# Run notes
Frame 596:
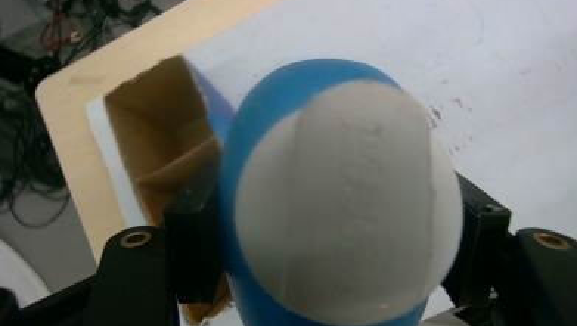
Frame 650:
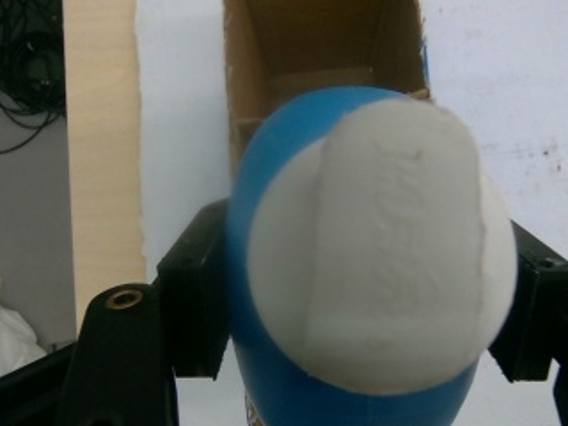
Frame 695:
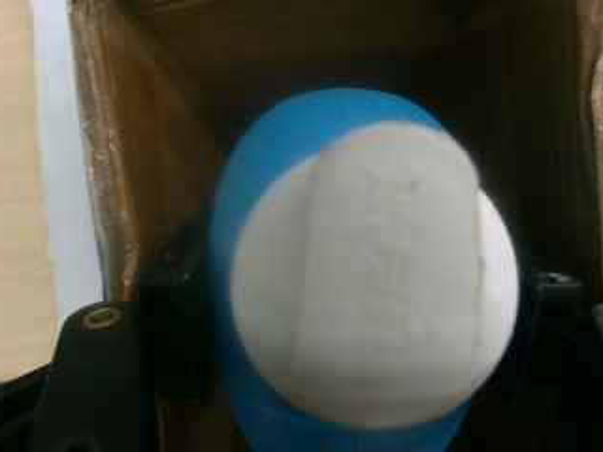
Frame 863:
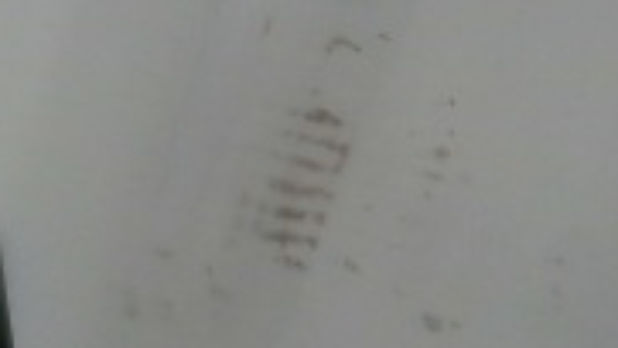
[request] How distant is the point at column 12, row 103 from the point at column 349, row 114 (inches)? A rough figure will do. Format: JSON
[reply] {"estimate_in": 6}
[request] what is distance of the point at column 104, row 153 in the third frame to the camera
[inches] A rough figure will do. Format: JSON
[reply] {"estimate_in": 3}
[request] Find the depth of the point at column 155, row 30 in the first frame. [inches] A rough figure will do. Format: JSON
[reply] {"estimate_in": 21}
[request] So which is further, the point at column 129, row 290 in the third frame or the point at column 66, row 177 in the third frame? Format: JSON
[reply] {"estimate": "point at column 66, row 177 in the third frame"}
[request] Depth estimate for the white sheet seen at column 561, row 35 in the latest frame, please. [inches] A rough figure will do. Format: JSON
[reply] {"estimate_in": 13}
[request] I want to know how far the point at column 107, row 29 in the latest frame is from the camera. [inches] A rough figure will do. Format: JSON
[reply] {"estimate_in": 13}
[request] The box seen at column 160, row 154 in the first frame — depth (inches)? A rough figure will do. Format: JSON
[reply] {"estimate_in": 16}
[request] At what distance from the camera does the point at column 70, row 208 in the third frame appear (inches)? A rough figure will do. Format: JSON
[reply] {"estimate_in": 10}
